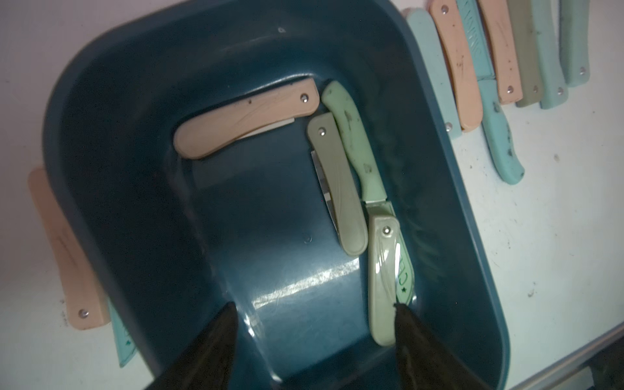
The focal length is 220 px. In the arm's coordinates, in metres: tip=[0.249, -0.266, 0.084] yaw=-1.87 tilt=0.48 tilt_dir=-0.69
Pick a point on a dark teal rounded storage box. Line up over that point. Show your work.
Dark teal rounded storage box: pixel (198, 234)
Where the gripper would land: (294, 262)
Error right in the image ≈ -0.065 m
Error up in the image ≈ 0.023 m
Image right, in the arm's axes = (cos(yaw), sin(yaw)) = (cos(-1.87), sin(-1.87)) = (-0.295, -0.956)
Image up, in the arm's axes = (-sin(yaw), cos(yaw)) = (0.956, -0.295)
Move = error right × image right + error up × image up = -0.065 × (-0.295, -0.956) + 0.023 × (0.956, -0.295) = (0.041, 0.055) m
New position = tip + move = (0.249, -0.266) + (0.041, 0.055) = (0.290, -0.211) m
Distance to move = √(0.041² + 0.055²) = 0.069 m
Lined up already (within 0.02 m)? 0.069 ≥ 0.02, so no
